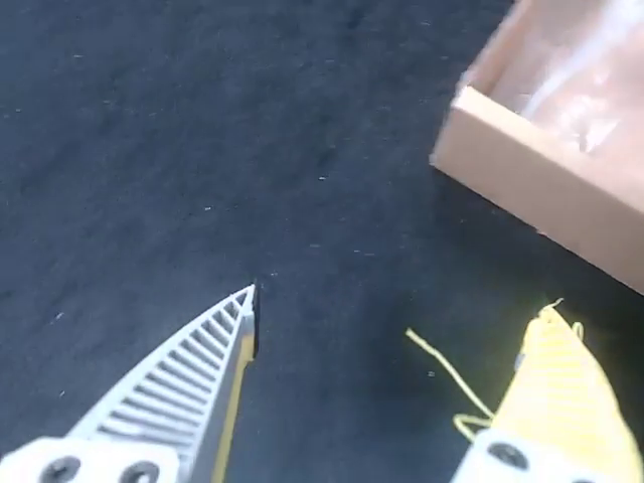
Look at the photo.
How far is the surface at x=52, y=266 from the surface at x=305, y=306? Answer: About 11.7 centimeters
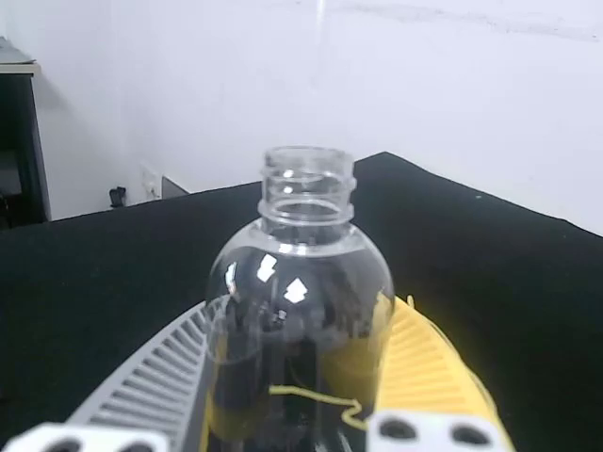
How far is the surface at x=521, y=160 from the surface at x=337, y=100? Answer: About 39.0 centimeters
